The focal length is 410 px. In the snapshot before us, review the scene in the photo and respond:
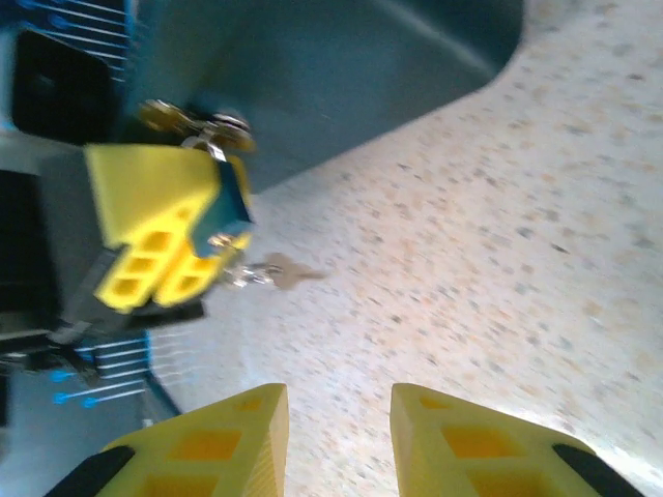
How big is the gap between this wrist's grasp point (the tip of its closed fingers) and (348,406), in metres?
0.130

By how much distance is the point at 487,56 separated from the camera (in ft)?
0.308

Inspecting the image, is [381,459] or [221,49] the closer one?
[221,49]

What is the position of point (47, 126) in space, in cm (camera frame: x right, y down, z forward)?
(-11.9, -5.3, 16.7)

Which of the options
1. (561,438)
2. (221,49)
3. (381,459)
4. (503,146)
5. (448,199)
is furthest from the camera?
(381,459)

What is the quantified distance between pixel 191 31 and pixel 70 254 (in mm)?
85

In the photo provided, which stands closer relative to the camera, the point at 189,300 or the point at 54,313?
the point at 54,313

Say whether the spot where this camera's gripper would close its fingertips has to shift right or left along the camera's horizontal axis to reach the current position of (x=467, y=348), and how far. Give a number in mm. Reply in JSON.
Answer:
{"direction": "right", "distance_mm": 49}

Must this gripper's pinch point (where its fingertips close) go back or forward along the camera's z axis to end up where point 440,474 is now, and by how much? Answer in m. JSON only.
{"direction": "back", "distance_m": 0.036}

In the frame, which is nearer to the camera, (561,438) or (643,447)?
(561,438)

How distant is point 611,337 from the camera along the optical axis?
0.364 ft

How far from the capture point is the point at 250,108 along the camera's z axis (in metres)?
0.123

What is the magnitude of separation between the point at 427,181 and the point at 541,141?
0.046 metres

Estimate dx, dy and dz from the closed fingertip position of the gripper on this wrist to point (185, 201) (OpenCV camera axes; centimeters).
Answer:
(-4.7, -5.1, 3.3)

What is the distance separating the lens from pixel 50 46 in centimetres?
16.7

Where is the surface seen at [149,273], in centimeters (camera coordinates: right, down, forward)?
(-6.3, 0.7, 14.0)

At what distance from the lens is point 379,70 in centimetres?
10.0

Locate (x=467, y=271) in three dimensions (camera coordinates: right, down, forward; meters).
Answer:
(0.049, 0.007, 0.148)

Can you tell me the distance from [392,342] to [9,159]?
0.181 metres

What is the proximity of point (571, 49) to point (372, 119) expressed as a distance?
5.9 cm

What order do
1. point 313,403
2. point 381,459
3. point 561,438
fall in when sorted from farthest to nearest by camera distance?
point 313,403 > point 381,459 > point 561,438

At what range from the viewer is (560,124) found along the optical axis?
11.8cm

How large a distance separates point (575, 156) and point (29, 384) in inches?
30.70

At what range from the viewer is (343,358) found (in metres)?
0.215

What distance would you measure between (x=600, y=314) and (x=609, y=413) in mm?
28

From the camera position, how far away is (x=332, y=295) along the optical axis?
0.220m

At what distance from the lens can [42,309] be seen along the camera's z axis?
0.502 ft
